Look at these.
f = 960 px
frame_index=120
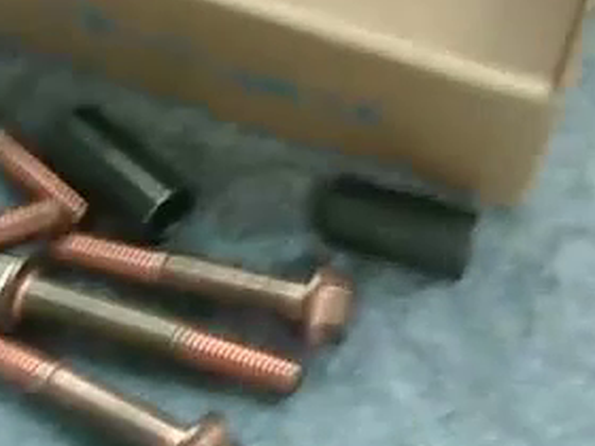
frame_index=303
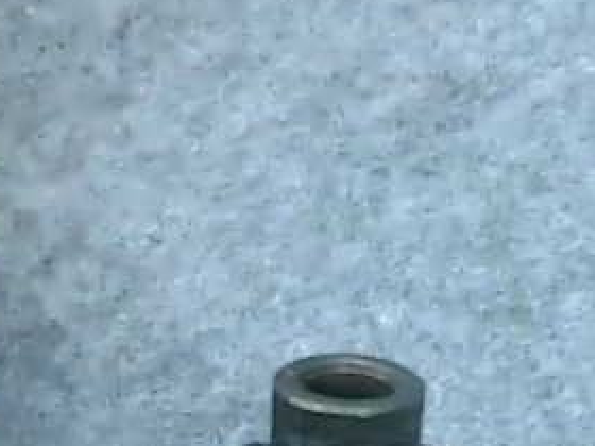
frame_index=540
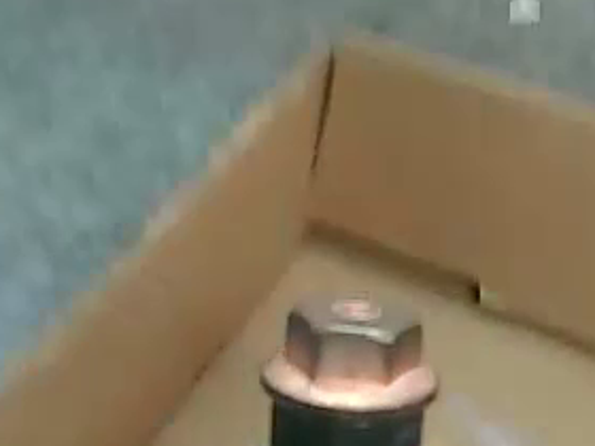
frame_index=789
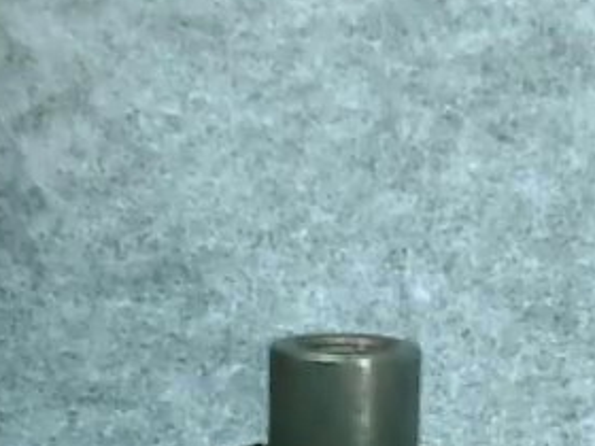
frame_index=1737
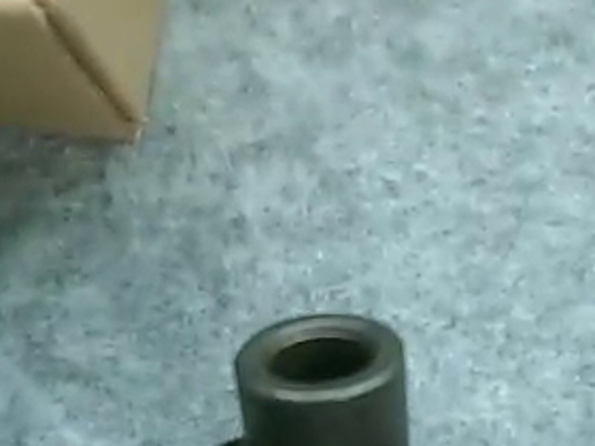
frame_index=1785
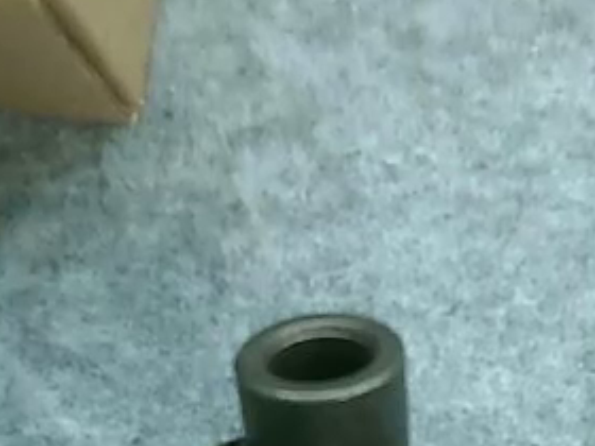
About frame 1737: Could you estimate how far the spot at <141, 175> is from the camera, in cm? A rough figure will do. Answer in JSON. {"answer_cm": 18}
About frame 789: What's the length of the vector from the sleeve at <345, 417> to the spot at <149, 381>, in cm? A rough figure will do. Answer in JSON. {"answer_cm": 8}
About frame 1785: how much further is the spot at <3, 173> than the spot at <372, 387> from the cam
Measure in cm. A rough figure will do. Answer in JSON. {"answer_cm": 8}
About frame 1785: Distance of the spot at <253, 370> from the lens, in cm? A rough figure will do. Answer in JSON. {"answer_cm": 10}
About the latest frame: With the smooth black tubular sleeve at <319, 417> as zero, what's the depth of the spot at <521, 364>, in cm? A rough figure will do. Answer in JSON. {"answer_cm": 6}
